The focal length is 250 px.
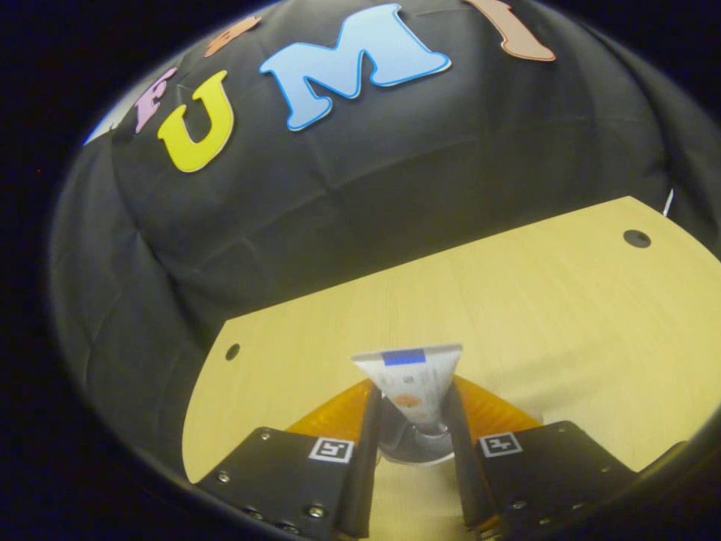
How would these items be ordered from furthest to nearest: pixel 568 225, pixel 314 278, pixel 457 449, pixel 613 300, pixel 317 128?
pixel 314 278
pixel 317 128
pixel 568 225
pixel 613 300
pixel 457 449

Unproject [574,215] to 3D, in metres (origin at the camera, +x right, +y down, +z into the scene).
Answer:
(0.402, -0.138, 0.334)

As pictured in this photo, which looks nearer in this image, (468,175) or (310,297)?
(468,175)

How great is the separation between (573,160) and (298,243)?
2.138ft

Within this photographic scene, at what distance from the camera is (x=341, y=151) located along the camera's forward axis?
0.43 metres

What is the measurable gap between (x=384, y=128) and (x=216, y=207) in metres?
0.49

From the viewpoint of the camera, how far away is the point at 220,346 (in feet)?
1.54

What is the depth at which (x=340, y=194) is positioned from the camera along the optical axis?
0.49m

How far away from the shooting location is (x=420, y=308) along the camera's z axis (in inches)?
12.51

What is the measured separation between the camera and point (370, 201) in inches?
18.88

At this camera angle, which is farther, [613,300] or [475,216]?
[475,216]

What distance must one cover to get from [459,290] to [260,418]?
33.5 centimetres

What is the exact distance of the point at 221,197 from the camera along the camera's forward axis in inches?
22.08

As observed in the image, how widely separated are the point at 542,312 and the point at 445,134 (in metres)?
0.37

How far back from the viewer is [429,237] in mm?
490

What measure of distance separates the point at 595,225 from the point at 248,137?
2.424ft

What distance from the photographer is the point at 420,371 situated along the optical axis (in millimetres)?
100

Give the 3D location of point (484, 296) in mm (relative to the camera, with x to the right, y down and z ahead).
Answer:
(157, 35, 284)

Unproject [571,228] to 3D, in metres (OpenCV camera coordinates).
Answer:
(0.357, -0.096, 0.311)

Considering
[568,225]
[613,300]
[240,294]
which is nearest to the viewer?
[613,300]

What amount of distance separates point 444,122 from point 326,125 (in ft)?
0.72

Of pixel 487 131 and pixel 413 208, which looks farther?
pixel 413 208

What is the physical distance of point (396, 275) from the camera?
0.42 meters
